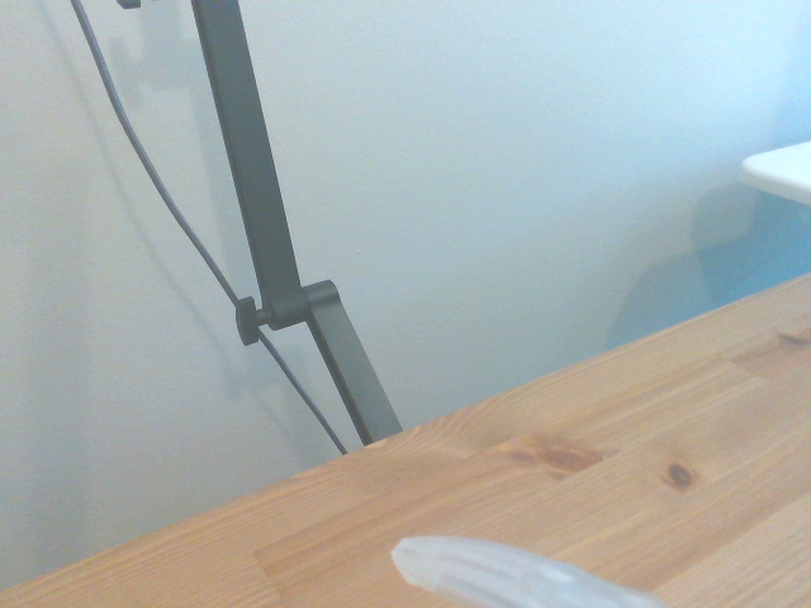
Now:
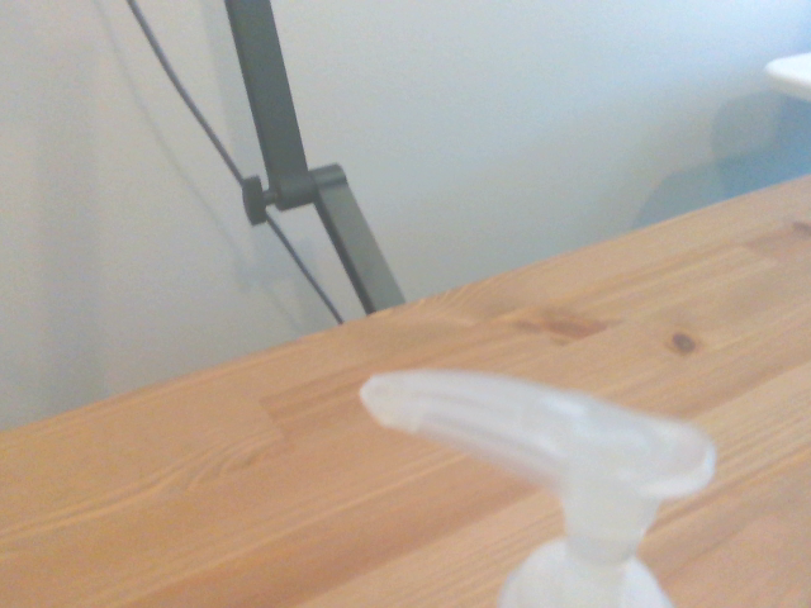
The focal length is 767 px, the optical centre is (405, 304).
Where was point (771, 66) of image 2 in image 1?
[747, 162]
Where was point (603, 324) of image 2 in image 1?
[599, 455]
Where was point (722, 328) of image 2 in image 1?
[718, 458]
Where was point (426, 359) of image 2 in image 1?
[423, 498]
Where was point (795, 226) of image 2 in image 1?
[781, 339]
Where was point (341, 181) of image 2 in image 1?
[334, 299]
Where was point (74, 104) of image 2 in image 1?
[66, 224]
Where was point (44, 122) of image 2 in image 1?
[36, 243]
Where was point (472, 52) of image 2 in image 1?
[457, 158]
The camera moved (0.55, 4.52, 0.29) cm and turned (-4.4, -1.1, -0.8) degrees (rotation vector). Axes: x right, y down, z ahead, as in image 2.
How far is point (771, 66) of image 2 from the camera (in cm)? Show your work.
In image 1: (747, 162)
Lens distortion: small
Corrected for the turn = (747, 162) rotated by (4.4, 1.1, 0.8) degrees = (773, 104)
Parallax in y = 104 - 66 = 38 px
Pixels from centre = 104 - 304 = -200 px
Depth = (focal length × move down - pixels from centre × move ahead) / parallax = (767 × 4.52 - (-200) × 0.29) / 38 = (3466.84 - (-58)) / 38 = 3524.84 / 38 = 92.8 cm
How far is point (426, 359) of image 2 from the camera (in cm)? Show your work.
In image 1: (423, 498)
Lens distortion: small
Corrected for the turn = (423, 498) rotated by (4.4, 1.1, 0.8) degrees = (435, 437)
Parallax in y = 437 - 359 = 78 px
Pixels from centre = 437 - 304 = 133 px
Depth = (focal length × move down - pixels from centre × move ahead) / parallax = (767 × 4.52 - 133 × 0.29) / 78 = (3466.84 - 38.57) / 78 = 3428.27 / 78 = 44.0 cm
